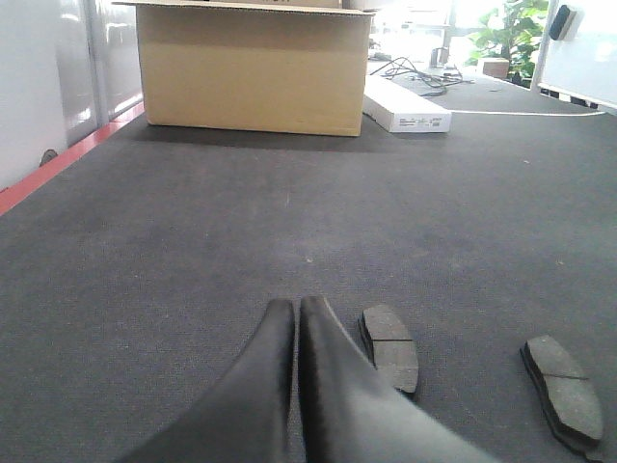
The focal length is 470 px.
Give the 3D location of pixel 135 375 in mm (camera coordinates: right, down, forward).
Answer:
(-118, 121, 351)

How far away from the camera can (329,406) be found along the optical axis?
0.075 meters

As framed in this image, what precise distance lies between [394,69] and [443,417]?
6.837 feet

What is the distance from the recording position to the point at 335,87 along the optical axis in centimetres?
97.6

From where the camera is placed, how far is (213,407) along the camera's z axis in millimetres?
74

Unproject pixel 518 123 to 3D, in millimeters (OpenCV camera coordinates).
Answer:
(560, -220, 1217)

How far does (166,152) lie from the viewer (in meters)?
0.853

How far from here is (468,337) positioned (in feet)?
1.329

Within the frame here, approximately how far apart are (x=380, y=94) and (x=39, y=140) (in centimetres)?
80.9

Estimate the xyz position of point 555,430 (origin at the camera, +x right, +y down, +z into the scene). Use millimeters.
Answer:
(170, 145, 315)

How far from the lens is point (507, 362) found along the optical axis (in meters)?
0.379

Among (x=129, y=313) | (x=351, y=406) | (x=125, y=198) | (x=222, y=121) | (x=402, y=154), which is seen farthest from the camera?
(x=222, y=121)

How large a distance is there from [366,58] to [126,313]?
71.9cm

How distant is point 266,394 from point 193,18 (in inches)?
37.57

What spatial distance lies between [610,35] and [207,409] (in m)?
1.731

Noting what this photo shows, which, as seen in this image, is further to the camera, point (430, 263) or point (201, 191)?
point (201, 191)

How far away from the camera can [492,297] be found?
462mm

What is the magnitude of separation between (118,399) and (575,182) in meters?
0.773

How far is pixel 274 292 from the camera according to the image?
0.455 metres

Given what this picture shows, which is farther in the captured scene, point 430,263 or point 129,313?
point 430,263

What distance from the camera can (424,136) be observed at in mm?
1056

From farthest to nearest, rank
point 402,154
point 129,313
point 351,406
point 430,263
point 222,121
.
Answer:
point 222,121 > point 402,154 > point 430,263 > point 129,313 > point 351,406

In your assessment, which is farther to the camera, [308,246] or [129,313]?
[308,246]
